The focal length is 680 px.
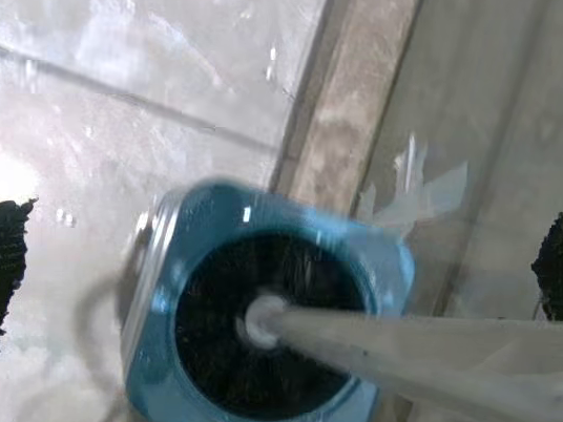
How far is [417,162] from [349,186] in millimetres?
59

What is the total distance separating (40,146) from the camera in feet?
1.34

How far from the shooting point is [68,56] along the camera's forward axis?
0.42m

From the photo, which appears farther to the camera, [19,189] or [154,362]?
[19,189]

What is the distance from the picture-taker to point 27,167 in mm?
406

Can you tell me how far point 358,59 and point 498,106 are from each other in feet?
0.38

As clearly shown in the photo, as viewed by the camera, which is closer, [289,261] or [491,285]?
[289,261]

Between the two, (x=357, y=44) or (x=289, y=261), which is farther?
(x=357, y=44)

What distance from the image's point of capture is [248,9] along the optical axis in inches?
17.78

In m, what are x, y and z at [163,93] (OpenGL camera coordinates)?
(-0.076, 0.074, -0.434)

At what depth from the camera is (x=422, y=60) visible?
0.46 meters

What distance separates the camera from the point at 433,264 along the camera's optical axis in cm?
45.5

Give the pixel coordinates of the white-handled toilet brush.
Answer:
(488, 365)

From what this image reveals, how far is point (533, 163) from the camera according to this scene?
483 mm

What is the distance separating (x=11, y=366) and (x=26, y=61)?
0.615ft

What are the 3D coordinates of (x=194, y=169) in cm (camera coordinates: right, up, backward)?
(-5.7, 2.6, -43.7)

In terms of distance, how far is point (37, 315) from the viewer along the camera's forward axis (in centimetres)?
40.2

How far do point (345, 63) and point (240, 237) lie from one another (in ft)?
0.64
